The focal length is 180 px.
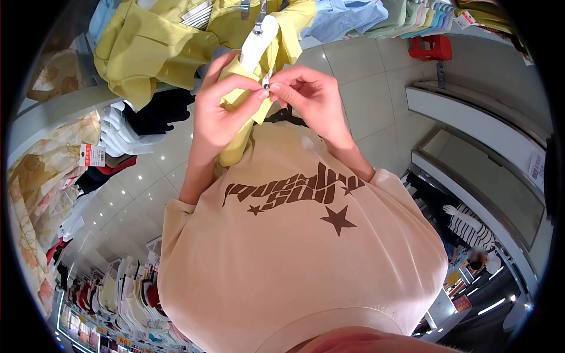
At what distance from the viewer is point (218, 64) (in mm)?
204

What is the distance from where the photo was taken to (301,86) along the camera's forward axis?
25.5cm

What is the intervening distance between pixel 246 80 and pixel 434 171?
9.256ft

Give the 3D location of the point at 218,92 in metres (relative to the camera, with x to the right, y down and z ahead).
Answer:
(-0.081, -0.109, 0.194)

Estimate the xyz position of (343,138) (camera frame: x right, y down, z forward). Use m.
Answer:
(0.094, -0.066, 0.269)

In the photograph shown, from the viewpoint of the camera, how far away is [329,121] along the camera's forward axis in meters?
0.24

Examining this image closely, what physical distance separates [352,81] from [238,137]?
1575mm

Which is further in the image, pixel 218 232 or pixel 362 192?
pixel 362 192

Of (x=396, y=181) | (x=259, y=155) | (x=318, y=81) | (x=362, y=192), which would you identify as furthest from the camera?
(x=396, y=181)

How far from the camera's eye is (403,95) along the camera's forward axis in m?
1.56

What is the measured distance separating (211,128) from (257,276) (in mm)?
188

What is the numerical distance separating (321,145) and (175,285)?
0.35 meters

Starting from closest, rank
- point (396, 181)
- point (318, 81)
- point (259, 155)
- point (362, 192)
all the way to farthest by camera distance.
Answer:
point (318, 81), point (362, 192), point (259, 155), point (396, 181)

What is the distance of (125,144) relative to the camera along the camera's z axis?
0.53 meters

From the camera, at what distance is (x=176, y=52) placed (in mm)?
295

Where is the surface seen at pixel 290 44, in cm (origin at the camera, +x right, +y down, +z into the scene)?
(1.2, -22.4, 23.5)

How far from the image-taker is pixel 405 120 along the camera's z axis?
1728mm

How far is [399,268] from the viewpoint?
164 mm

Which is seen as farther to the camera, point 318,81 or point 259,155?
point 259,155

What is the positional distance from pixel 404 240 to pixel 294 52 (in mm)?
342

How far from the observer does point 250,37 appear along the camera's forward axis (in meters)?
0.17

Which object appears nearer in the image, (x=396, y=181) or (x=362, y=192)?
(x=362, y=192)

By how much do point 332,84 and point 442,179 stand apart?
8.762 feet
